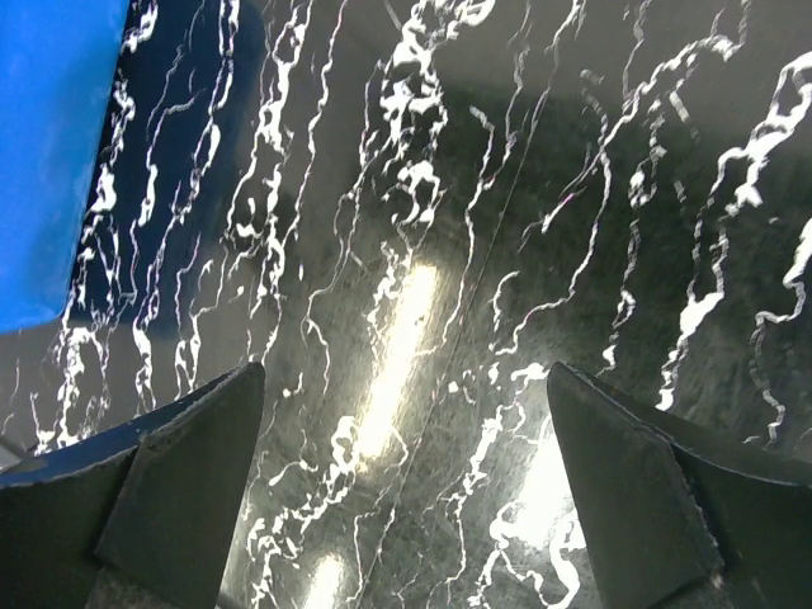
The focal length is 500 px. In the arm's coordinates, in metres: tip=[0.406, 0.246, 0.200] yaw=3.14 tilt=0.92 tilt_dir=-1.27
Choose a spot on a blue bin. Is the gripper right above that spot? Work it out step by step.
Blue bin: at (60, 45)
Going straight down, the gripper lands at: (515, 335)
Gap right in the picture ≈ -0.330 m
Gap up in the picture ≈ 0.222 m
Picture right, in the arm's axes = (cos(yaw), sin(yaw)) = (cos(3.14), sin(3.14)) = (-1.000, 0.002)
Picture up, in the arm's axes = (-sin(yaw), cos(yaw)) = (-0.002, -1.000)
Move = gap right × picture right + gap up × picture up = -0.330 × (-1.000, 0.002) + 0.222 × (-0.002, -1.000) = (0.330, -0.223) m
Goal = tip + move = (0.406, 0.246) + (0.330, -0.223) = (0.736, 0.023) m
Distance to move = √(0.330² + (-0.223)²) = 0.398 m
Lined up (within 0.02 m)? 0.398 ≥ 0.02, so no
